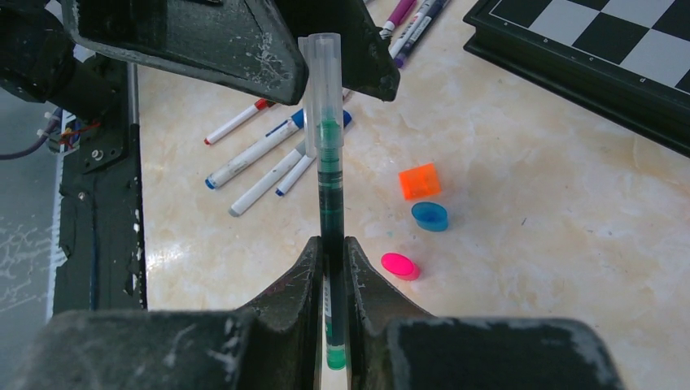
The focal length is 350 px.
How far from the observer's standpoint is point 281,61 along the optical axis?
9.7 centimetres

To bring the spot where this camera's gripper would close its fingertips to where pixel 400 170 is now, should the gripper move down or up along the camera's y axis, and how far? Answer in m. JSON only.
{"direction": "up", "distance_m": 0.045}

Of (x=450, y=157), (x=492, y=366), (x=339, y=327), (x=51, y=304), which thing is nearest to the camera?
(x=492, y=366)

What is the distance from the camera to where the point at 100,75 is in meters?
0.48

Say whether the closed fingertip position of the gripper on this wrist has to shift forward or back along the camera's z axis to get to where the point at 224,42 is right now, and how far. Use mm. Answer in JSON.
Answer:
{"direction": "back", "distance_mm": 46}

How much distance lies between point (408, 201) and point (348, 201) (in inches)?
2.13

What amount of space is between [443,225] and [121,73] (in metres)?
0.47

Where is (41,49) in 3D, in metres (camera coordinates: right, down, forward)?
(-0.319, -0.155, 0.366)

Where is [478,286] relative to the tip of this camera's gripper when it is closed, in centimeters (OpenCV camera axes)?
(10.6, 4.7, 11.8)

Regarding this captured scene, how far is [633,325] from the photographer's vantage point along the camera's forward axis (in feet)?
0.75

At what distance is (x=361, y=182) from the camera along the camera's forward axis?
0.32 m

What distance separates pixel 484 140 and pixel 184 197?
312mm

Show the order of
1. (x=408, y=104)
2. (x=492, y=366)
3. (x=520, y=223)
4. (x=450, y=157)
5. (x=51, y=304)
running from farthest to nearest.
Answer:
1. (x=51, y=304)
2. (x=408, y=104)
3. (x=450, y=157)
4. (x=520, y=223)
5. (x=492, y=366)

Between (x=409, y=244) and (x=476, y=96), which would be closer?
(x=409, y=244)

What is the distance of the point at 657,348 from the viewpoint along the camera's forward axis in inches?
8.76

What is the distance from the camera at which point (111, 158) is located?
428mm

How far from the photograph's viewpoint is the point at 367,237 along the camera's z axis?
30.6 centimetres

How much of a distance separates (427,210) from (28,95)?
1.456 feet

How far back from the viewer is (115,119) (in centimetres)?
44.8

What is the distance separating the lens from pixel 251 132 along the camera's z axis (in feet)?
1.26

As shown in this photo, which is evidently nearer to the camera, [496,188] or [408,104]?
[496,188]

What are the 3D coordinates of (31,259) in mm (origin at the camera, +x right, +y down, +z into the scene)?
(-381, 76, 422)

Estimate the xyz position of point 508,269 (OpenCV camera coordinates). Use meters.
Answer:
(0.123, 0.054, 0.264)

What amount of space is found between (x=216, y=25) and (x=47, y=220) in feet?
1.57

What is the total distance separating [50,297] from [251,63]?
450 millimetres

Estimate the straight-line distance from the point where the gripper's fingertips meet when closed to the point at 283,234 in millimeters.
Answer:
192
